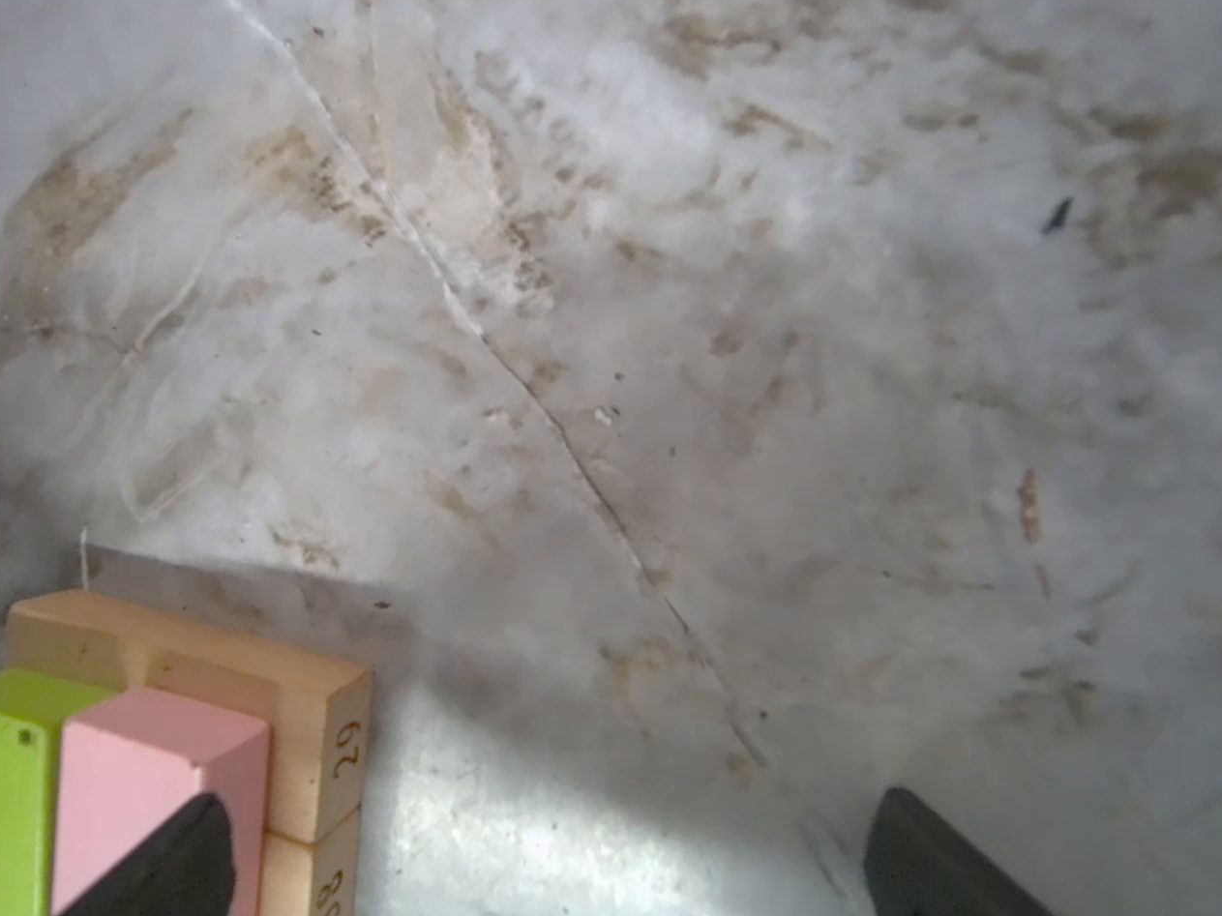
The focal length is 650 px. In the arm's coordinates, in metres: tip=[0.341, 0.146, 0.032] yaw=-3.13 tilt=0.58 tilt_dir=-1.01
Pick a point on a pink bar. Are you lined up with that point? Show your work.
Pink bar: at (141, 783)
Where the gripper would land: (578, 772)
Offset right in the image ≈ -0.062 m
Offset up in the image ≈ 0.003 m
Image right, in the arm's axes = (cos(yaw), sin(yaw)) = (cos(-3.13), sin(-3.13)) = (-1.000, -0.012)
Image up, in the arm's axes = (-sin(yaw), cos(yaw)) = (0.012, -1.000)
Move = offset right × image right + offset up × image up = -0.062 × (-1.000, -0.012) + 0.003 × (0.012, -1.000) = (0.062, -0.002) m
New position = tip + move = (0.341, 0.146) + (0.062, -0.002) = (0.403, 0.144) m
Length of the move = √(0.062² + (-0.002)²) = 0.062 m
Lined up (within 0.02 m)? 0.062 ≥ 0.02, so no
